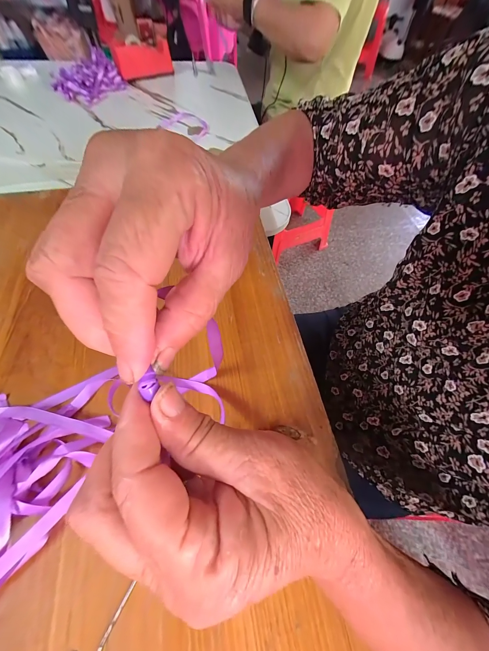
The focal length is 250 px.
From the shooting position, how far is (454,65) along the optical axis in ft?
0.546

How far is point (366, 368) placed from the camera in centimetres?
31.8

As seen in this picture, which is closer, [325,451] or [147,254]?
[147,254]

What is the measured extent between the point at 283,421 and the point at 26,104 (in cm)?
95.3

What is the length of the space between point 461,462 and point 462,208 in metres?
0.209

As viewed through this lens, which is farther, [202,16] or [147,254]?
[202,16]

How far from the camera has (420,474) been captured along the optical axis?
0.278m

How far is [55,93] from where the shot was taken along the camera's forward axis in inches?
25.68

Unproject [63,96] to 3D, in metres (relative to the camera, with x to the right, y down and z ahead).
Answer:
(-0.469, -0.594, 0.643)

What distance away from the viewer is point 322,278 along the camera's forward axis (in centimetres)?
129.9

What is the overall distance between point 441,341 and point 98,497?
0.879 ft

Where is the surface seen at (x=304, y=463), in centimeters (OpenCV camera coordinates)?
(2.6, 6.0, 10.7)

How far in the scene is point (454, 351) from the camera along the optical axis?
0.216m

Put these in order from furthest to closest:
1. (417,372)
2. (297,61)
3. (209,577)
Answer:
(297,61)
(417,372)
(209,577)

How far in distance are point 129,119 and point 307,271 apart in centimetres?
97.6

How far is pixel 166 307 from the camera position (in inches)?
4.15

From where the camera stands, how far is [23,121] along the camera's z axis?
57.8cm

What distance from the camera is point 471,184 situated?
177 mm

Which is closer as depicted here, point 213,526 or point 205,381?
point 213,526

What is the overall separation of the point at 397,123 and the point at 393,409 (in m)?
0.278

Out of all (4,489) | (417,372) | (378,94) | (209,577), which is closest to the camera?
(209,577)

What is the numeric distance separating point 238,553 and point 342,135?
0.978 ft

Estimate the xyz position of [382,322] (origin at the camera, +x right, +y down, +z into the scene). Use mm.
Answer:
(169, -4, 303)
